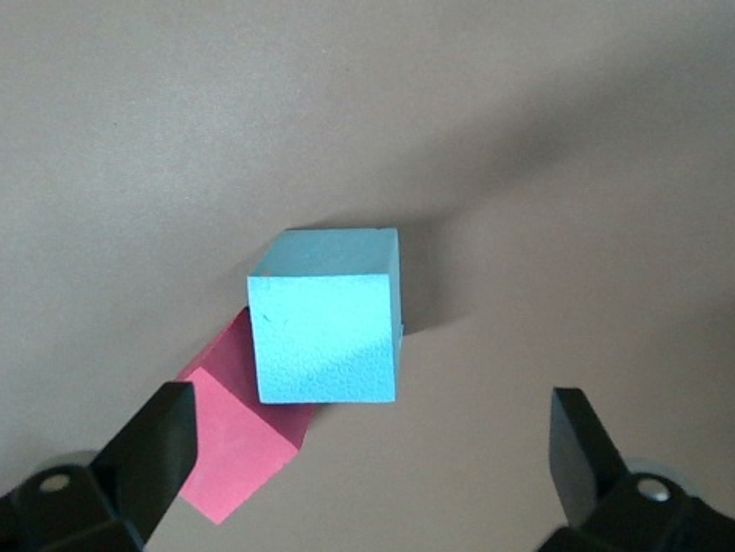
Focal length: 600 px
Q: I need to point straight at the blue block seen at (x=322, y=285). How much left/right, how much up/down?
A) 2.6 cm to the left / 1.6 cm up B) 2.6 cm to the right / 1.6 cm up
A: A
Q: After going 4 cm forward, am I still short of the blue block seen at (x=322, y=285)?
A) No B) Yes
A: B
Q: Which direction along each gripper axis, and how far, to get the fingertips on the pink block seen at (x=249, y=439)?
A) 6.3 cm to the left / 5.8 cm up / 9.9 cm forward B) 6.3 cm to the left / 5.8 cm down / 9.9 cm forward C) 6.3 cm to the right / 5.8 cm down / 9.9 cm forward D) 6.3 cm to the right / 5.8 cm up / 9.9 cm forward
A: B
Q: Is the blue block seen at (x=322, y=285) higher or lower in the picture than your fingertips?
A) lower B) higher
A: B
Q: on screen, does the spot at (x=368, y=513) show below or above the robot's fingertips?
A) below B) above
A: A
